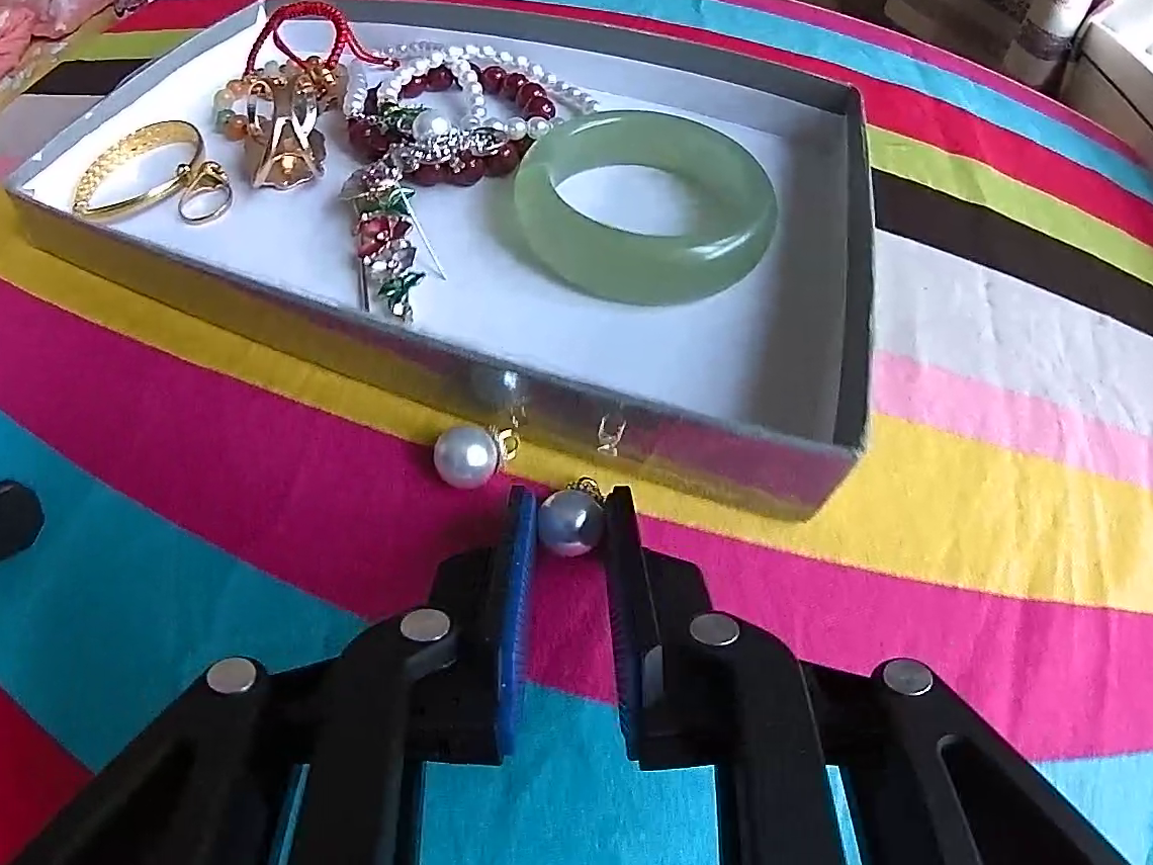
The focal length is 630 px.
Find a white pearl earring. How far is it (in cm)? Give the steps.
Position in the image: (465, 455)
Endpoints: (475, 425), (475, 488)
Size in pixels = 488 - 425 = 63 px
Physical size ~ 1.4 cm
Depth = focal length * physical size / size in pixels = 630 * 1.4 / 63 = 14.0 cm
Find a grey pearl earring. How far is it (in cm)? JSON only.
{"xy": [569, 524], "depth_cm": 12.1}
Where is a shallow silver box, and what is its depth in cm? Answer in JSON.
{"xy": [852, 253], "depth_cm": 16.1}
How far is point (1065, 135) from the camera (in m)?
0.300
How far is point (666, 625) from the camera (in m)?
0.081
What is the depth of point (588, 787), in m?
0.097
